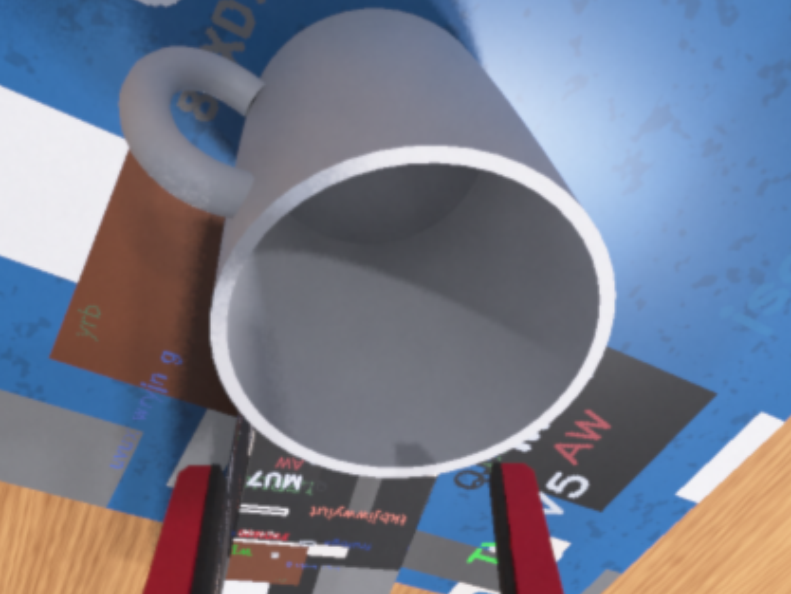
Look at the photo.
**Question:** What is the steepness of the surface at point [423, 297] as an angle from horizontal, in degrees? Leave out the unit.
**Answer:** 88

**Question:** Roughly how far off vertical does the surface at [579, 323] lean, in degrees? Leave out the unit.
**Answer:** 0

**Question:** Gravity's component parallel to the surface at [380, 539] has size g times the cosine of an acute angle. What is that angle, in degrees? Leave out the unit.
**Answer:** 90

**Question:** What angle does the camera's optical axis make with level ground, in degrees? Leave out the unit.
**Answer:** 56

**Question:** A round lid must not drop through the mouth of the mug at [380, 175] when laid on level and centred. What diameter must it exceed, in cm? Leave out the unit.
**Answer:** 7.3

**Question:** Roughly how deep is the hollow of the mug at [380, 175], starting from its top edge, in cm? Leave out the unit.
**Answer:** 9.7

